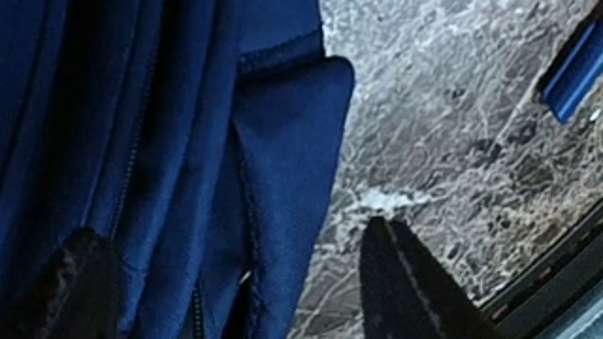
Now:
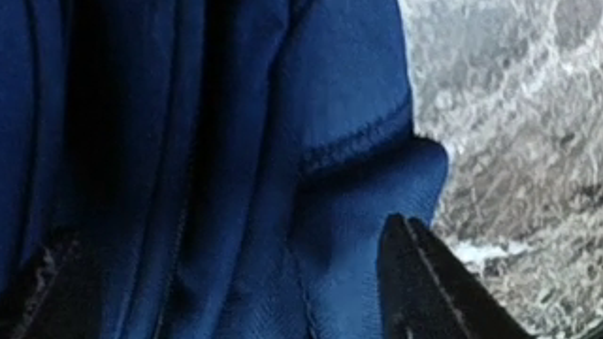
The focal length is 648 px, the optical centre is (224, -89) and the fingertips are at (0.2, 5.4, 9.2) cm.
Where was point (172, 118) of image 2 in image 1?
[145, 0]
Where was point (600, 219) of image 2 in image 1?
[494, 175]
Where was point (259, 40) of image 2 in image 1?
out of view
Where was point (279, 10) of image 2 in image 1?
out of view
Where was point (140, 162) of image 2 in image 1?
[116, 45]
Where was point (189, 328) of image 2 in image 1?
[147, 206]
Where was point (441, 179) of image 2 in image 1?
[348, 95]
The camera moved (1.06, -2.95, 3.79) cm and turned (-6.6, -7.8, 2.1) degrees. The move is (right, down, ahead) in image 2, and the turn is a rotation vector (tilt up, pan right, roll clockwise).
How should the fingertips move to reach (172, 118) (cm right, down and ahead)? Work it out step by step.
In image 1: (145, 0)
Lens distortion: small
Without the rotation = (145, 0) rotated by (6.6, 7.8, -2.1) degrees = (236, -74)
Shift in y = -74 - 118 = -192 px
Pixels from centre = -74 - (-89) = 15 px
Depth = (focal length × move down - pixels from centre × move ahead) / shift = (648 × (-2.95) - 15 × 3.79) / (-192) = (-1911.6 - 56.85) / (-192) = -1968.45 / (-192) = 10.3 cm
Right of the camera = (x - centre x) × depth / focal length = (172 - 224) × 10.3 / 648 = -0.8 cm
Down from the camera = (y - centre y) × depth / focal length = (118 - (-89)) × 10.3 / 648 = 3.3 cm
From the fingertips = (right, down, depth) - fingertips = (-0.8, 3.3, 10.3) - (0.2, 5.4, 9.2) = (-1.0, -2.1, 1.1) cm
Between the fingers? no
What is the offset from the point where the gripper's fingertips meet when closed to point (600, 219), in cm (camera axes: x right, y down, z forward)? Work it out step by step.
In image 1: (494, 175)
Lens distortion: too large to triangulate
Estimated depth ≈ 16.6 cm
Right of the camera ≈ 12.0 cm
Down from the camera ≈ 9.8 cm
From the fingertips = (right, down, depth) - fingertips = (12.0, 9.8, 16.6) - (0.2, 5.4, 9.2) = (11.8, 4.4, 7.4) cm
Between the fingers? no
